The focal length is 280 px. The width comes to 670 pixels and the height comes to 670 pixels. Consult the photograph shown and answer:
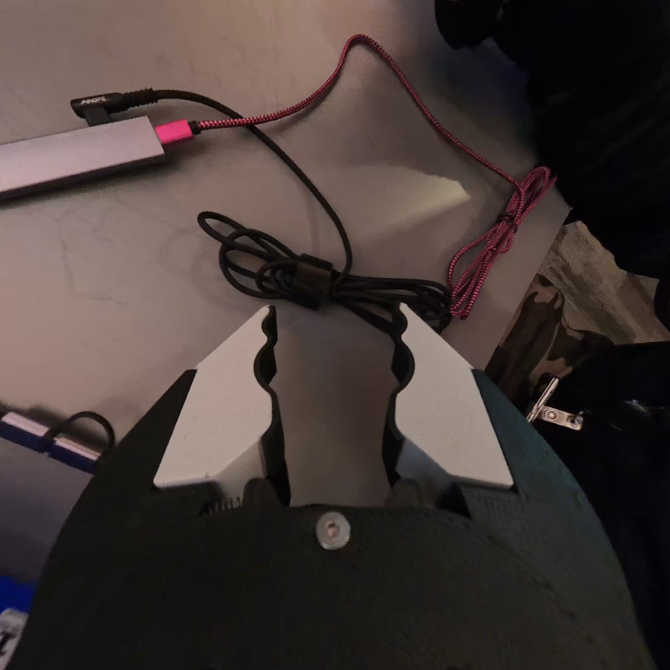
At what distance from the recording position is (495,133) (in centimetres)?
25.3

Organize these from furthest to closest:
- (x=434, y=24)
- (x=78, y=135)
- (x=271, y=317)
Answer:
(x=434, y=24) → (x=78, y=135) → (x=271, y=317)

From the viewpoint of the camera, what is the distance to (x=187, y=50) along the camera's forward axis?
0.169 metres

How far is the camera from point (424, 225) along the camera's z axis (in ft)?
0.755

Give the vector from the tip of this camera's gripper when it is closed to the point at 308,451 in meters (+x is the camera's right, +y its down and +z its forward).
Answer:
(-0.019, 0.099, 0.050)

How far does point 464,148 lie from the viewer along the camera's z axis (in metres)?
0.232

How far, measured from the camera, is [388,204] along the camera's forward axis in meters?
0.218

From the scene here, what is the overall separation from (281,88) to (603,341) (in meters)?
0.439

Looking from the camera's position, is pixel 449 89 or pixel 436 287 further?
pixel 449 89

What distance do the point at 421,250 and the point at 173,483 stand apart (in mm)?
224

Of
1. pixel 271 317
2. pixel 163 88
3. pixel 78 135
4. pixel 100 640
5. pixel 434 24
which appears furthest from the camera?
pixel 434 24

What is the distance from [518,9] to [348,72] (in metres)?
0.115

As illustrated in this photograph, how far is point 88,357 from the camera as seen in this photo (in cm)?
15.6

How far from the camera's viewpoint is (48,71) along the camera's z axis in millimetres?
147

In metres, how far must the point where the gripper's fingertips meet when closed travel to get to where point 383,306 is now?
0.063

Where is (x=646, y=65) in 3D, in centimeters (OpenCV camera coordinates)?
(21.1, -18.3, 19.1)

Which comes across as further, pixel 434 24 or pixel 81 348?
pixel 434 24

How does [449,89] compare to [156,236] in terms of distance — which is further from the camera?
[449,89]

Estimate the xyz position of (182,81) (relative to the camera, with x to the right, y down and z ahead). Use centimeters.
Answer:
(-9.1, -15.2, 16.8)

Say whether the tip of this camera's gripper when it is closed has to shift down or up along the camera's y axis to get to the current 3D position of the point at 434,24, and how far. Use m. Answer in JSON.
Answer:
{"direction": "up", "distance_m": 0.235}

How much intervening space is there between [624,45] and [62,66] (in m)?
0.339

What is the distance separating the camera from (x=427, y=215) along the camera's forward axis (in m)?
0.231

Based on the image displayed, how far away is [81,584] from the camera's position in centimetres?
4.6

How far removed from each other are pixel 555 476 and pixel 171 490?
8.3 centimetres

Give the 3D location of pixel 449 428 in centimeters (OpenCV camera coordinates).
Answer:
(2.9, 2.4, 7.2)

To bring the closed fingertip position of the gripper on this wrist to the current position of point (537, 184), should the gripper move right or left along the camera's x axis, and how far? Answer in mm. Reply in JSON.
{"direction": "right", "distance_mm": 179}

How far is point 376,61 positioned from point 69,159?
0.701 feet
